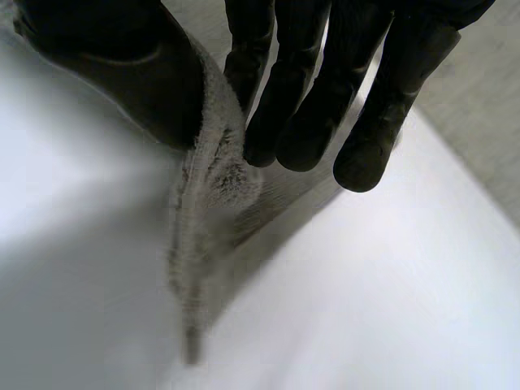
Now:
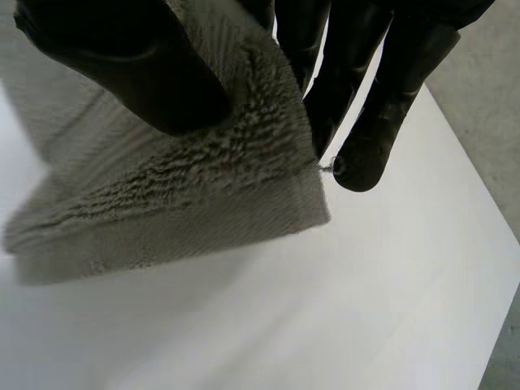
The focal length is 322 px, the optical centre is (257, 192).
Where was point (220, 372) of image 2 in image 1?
out of view
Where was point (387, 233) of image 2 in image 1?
[472, 342]
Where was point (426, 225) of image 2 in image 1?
[499, 311]
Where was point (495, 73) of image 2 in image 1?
[512, 115]
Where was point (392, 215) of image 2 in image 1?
[467, 312]
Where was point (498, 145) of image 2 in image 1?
out of view
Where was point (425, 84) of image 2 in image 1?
[434, 132]
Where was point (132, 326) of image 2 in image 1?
out of view
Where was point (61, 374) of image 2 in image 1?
out of view
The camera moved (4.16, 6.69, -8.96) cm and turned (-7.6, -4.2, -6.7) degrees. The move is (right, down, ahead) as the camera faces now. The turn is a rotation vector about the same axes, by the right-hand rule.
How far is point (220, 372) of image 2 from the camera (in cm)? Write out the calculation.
In image 1: out of view, so can't triangulate
Depth ≈ 21.4 cm
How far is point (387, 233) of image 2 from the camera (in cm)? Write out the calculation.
In image 1: (472, 342)
Lens distortion: small
Without the rotation = (472, 342) rotated by (7.6, 4.2, 6.7) degrees = (477, 324)
Parallax in y = 324 - 233 = 91 px
Pixels from centre = 324 - 192 = 132 px
Depth = (focal length · move down - pixels from centre · move ahead) / parallax = (322 · 6.69 - 132 · (-8.96)) / 91 = (2154.18 - (-1182.72)) / 91 = 3336.9 / 91 = 36.7 cm
